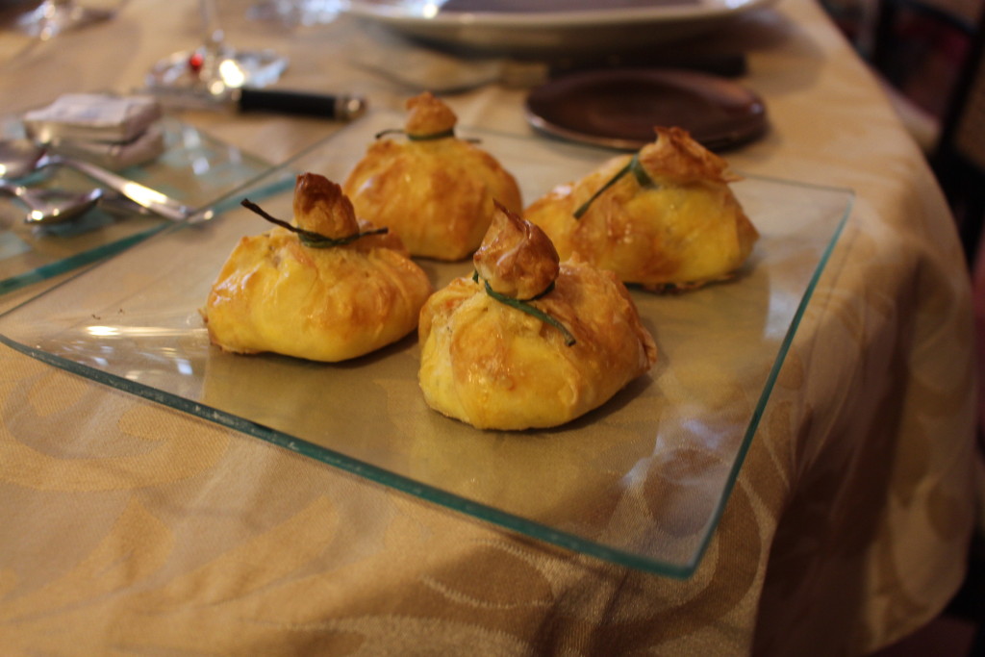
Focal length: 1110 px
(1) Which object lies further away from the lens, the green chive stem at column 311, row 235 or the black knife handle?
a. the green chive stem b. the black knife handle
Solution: b
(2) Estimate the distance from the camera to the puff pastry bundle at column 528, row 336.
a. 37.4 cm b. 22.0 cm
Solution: a
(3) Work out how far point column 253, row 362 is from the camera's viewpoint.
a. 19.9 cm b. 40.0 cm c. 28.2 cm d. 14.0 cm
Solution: b
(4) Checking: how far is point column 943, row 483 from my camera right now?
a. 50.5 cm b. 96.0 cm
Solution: a
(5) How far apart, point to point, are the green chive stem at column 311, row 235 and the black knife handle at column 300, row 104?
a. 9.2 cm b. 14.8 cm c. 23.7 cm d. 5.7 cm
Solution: c
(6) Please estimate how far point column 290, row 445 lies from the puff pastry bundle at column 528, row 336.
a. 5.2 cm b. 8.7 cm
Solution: b
